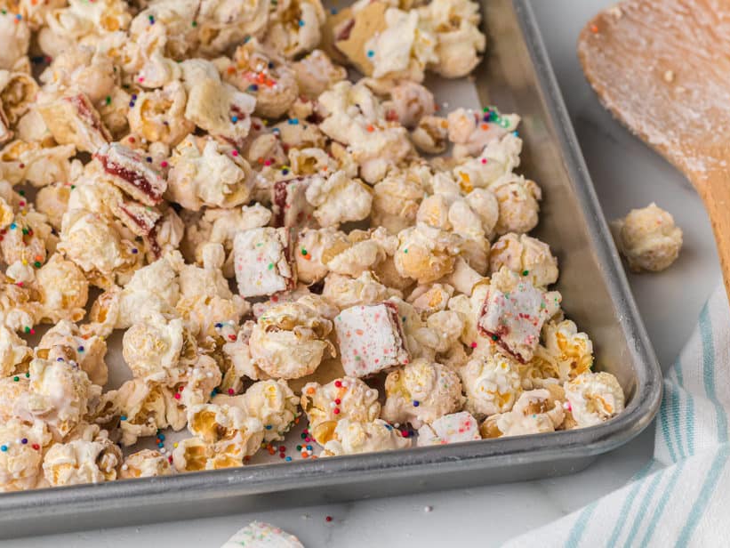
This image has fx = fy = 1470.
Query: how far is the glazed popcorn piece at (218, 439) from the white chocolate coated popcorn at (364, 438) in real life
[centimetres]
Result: 5 cm
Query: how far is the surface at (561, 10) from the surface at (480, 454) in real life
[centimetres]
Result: 29 cm
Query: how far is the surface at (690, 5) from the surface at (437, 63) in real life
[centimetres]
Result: 12 cm
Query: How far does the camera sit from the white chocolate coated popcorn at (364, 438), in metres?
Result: 0.51 m
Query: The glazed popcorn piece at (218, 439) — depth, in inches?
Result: 20 in
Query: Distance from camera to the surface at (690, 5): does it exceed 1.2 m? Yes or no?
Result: No
